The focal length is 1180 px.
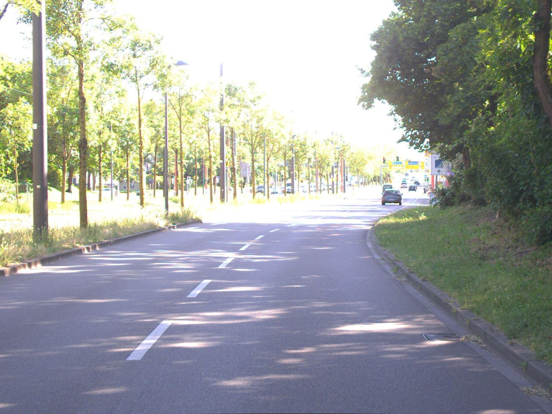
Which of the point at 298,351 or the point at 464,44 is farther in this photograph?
the point at 464,44

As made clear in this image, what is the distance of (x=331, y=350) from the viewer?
11.4m

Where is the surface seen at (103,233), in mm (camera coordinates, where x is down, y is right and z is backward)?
(653, -4311, -29543)

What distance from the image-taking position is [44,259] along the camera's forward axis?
21500mm

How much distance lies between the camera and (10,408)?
8.12 metres

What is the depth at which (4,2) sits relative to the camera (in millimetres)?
21663

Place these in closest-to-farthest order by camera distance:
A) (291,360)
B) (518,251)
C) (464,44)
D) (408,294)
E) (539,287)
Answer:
1. (291,360)
2. (539,287)
3. (408,294)
4. (518,251)
5. (464,44)

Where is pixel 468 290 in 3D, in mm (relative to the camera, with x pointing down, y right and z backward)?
(1089, 2532, -15528)

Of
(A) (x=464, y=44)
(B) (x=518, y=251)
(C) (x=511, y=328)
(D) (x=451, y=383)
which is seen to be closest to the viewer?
(D) (x=451, y=383)

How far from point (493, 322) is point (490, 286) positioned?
288cm

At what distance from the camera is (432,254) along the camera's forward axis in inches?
878

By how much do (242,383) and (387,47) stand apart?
106 feet

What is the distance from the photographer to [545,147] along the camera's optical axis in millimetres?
20124

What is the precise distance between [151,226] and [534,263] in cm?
2014

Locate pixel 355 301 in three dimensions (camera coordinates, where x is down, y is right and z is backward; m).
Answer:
(1.28, 1.07, -16.05)

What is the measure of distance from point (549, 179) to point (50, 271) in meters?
8.73

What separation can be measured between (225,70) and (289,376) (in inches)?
2083

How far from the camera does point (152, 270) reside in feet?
69.0

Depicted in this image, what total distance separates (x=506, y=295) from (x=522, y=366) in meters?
4.00

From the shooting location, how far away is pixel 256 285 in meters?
18.4

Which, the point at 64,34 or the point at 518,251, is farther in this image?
the point at 64,34

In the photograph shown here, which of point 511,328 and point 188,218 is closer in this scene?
point 511,328

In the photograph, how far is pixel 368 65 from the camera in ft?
171
